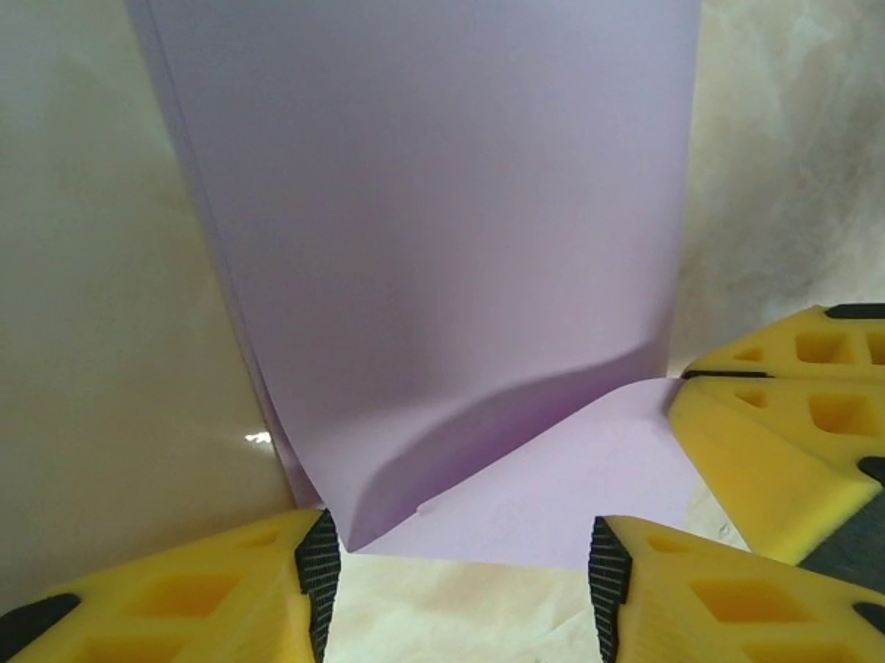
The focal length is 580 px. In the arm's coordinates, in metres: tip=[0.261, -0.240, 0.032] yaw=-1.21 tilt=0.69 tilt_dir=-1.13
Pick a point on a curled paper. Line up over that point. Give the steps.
Curled paper: pixel (441, 193)
Going straight down, the gripper lands at: (398, 482)
Gap right in the image: about 0.010 m
Gap up in the image: about 0.052 m
Image right, in the arm's axes = (cos(yaw), sin(yaw)) = (cos(-1.21), sin(-1.21)) = (0.353, -0.936)
Image up, in the arm's axes = (-sin(yaw), cos(yaw)) = (0.936, 0.353)
Move = gap right * image right + gap up * image up = 0.010 * (0.353, -0.936) + 0.052 * (0.936, 0.353) = (0.052, 0.009) m
New position = tip + move = (0.261, -0.240) + (0.052, 0.009) = (0.313, -0.231) m
Length of the move = sqrt(0.052^2 + 0.009^2) = 0.053 m
Lined up to begin with (within 0.02 m)? 0.053 >= 0.02, so no
